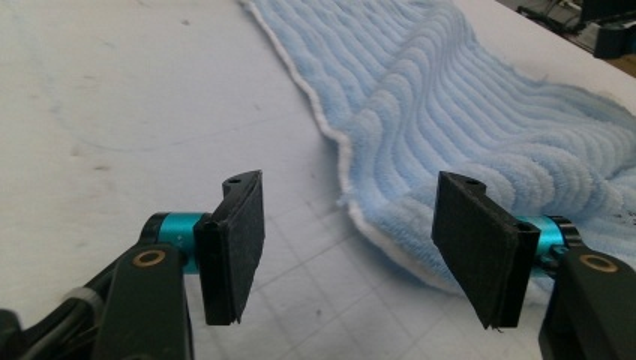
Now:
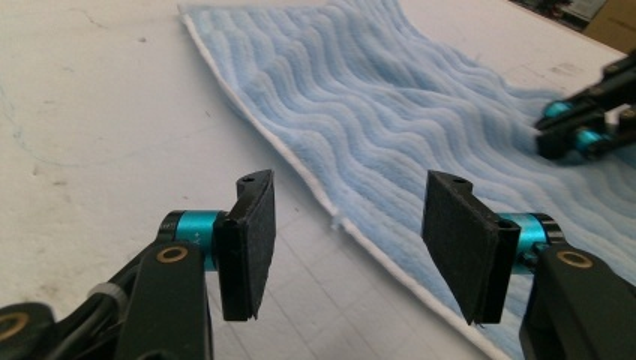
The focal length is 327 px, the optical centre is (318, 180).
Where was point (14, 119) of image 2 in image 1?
[52, 92]
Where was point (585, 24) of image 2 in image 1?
hidden
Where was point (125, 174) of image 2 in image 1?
[172, 165]
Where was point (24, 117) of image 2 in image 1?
[63, 91]
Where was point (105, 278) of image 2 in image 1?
hidden
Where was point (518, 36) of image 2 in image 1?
[555, 59]
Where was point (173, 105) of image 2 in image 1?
[220, 94]
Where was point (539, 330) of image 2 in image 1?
on the gripper
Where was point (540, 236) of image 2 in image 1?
on the gripper
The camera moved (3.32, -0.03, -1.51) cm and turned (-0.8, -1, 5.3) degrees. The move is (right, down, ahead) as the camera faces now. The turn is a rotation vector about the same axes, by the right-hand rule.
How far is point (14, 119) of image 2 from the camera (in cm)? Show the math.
Same point in image 1: (52, 92)
Lens distortion: small
With the camera's turn undone = (52, 92) rotated by (0.8, 1, -5.3) degrees = (53, 113)
Disparity in x = 53 - 14 = 39 px
Pixels from centre = 53 - 318 = -265 px
Depth = (focal length * move right - pixels from centre * move ahead) / disparity = (327 * 3.32 - (-265) * (-1.51)) / 39 = (1085.64 - 400.15) / 39 = 685.49 / 39 = 17.6 cm
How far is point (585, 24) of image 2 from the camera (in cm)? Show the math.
Same point in image 1: hidden, so can't triangulate
Depth: about 247.9 cm
